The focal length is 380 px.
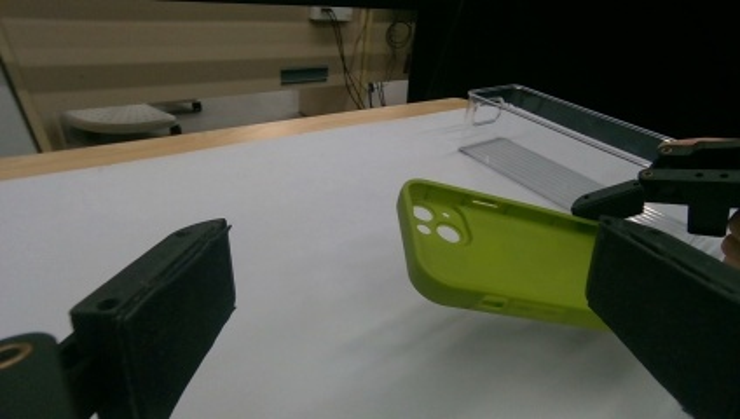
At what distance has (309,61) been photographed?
1.537 metres

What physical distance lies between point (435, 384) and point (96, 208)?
29.1cm

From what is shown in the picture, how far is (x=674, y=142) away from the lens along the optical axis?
234mm

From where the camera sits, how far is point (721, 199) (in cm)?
19.9

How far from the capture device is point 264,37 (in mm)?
1389

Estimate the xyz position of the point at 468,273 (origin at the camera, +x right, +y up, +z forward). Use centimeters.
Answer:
(4.5, -2.9, 17.6)

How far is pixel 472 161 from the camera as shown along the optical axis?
1.477ft

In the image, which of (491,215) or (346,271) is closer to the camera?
(491,215)

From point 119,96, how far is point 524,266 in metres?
1.447

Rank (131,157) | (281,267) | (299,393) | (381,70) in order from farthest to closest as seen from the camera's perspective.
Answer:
(381,70) > (131,157) > (281,267) > (299,393)

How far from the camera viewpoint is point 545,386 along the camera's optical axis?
0.687ft

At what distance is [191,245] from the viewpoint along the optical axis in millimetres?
76

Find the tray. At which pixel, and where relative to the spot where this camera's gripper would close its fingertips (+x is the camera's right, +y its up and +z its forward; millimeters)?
[566,114], offset (215, 117, 320)

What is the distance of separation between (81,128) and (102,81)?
1.995 feet

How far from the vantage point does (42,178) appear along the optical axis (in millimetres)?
330

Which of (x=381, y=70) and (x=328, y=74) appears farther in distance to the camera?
(x=381, y=70)

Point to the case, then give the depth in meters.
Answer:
(508, 262), 0.190 meters

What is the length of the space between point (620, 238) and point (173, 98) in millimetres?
1514

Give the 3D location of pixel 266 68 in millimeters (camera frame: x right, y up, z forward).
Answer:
(-404, 542, 1456)
